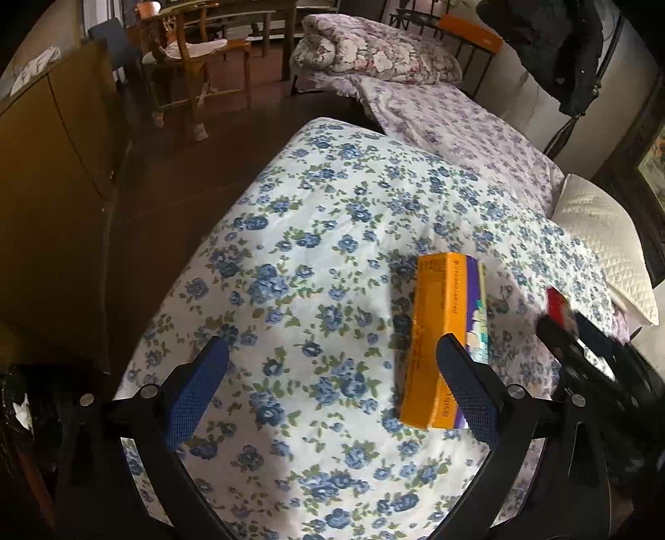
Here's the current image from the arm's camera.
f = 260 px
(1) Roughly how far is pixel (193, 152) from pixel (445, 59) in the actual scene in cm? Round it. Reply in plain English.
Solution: The direct distance between pixel (193, 152) and pixel (445, 59) works out to 135 centimetres.
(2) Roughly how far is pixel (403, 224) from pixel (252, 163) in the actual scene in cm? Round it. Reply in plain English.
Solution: The direct distance between pixel (403, 224) and pixel (252, 163) works out to 94 centimetres.
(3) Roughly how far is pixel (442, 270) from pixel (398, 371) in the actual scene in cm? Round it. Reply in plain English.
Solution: The direct distance between pixel (442, 270) and pixel (398, 371) works out to 7 centimetres.
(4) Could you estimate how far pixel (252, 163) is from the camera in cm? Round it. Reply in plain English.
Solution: Pixel (252, 163) has a depth from the camera of 96 centimetres.
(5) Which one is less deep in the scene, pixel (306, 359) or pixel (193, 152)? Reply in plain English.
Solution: Of pixel (306, 359) and pixel (193, 152), the camera is closer to pixel (306, 359).
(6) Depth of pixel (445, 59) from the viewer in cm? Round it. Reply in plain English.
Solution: Relative to the camera, pixel (445, 59) sits at a depth of 91 centimetres.
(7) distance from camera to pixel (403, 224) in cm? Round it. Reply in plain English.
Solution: The camera is separated from pixel (403, 224) by 20 centimetres.
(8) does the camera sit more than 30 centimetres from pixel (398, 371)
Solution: No.
